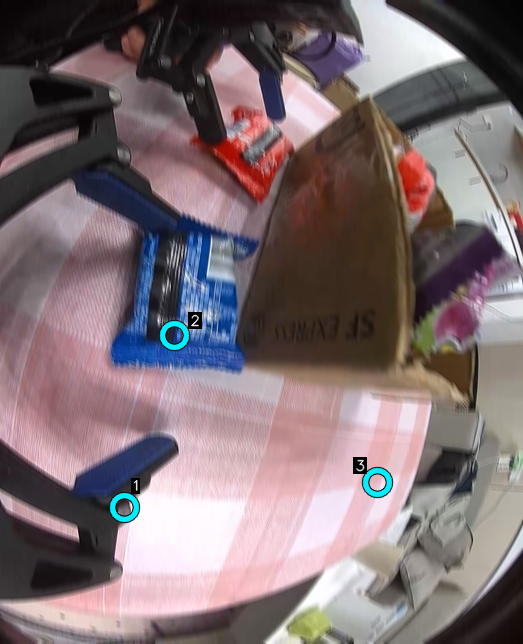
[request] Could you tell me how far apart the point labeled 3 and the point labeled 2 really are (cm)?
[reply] The distance from the point labeled 3 to the point labeled 2 is 35.1 centimetres.
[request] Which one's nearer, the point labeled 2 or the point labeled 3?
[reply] Measured from the camera, the closer of the point labeled 2 and the point labeled 3 is the point labeled 2.
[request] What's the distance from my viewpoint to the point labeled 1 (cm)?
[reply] The distance between the lens and the point labeled 1 is 6.5 centimetres.
